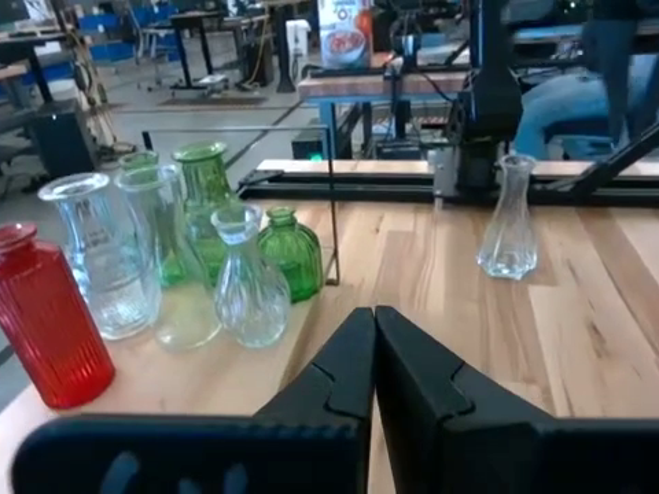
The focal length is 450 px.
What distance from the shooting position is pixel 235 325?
0.35m

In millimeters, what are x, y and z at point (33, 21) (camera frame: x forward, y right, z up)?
(3921, -2595, 1983)

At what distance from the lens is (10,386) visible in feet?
5.37

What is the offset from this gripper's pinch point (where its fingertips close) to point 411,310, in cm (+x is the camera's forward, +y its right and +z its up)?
(35.1, 7.3, -4.6)

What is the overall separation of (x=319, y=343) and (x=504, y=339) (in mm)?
175

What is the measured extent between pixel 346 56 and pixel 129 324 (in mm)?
1678

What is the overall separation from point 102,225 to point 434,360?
341 millimetres

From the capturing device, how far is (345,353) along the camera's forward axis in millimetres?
78

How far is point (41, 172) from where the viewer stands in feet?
12.27

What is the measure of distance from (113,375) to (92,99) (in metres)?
5.16

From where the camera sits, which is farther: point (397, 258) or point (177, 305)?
point (397, 258)

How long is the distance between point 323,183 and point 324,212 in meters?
0.09

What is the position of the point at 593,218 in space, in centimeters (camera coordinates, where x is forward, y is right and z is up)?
(59.7, 36.0, 3.9)

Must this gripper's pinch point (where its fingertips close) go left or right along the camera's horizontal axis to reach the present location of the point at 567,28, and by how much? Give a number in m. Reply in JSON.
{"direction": "right", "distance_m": 0.163}

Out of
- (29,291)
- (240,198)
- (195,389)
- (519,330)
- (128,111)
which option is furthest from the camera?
(128,111)

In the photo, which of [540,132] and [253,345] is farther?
[540,132]

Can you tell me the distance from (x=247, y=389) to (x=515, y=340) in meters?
0.25

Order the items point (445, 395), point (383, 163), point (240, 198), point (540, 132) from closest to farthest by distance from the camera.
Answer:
point (445, 395), point (240, 198), point (383, 163), point (540, 132)

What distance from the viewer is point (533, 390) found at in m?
0.36

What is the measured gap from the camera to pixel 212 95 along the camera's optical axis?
5.45m

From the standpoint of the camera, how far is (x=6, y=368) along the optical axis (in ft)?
5.64

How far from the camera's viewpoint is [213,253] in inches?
15.47

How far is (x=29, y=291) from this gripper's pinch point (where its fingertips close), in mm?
266

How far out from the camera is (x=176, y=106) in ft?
17.11

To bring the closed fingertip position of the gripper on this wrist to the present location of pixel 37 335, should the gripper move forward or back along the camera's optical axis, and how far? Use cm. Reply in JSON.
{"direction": "forward", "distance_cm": 18.4}

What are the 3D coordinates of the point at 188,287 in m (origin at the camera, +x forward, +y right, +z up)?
(0.444, -0.140, -0.040)
